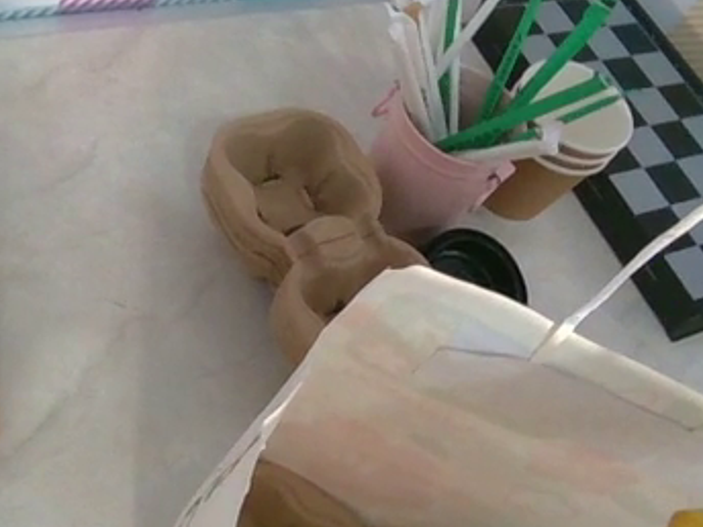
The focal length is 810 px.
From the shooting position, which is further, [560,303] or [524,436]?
[560,303]

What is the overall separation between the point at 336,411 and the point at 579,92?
251 millimetres

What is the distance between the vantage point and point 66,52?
626 millimetres

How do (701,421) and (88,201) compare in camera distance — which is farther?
(88,201)

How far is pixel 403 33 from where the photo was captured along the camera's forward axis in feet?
1.57

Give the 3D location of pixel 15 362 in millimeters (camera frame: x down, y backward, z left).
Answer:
(62, -481, 210)

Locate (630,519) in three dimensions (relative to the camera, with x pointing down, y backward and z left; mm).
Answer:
(112, -368, -120)

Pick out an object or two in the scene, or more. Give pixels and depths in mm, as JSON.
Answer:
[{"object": "loose black lid", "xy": [479, 264], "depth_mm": 602}]

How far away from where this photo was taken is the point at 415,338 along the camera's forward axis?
0.30 m

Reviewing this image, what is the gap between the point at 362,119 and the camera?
694 millimetres

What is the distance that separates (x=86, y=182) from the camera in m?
0.57

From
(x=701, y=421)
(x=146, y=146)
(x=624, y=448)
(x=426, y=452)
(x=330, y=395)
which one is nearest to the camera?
(x=701, y=421)

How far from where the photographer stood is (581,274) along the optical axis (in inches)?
26.95

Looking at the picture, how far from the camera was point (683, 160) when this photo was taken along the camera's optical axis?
740 millimetres

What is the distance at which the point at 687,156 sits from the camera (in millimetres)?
744

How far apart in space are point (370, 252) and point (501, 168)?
0.12 m

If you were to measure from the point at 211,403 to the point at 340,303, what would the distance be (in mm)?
106

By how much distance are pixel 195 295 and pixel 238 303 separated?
0.03 meters
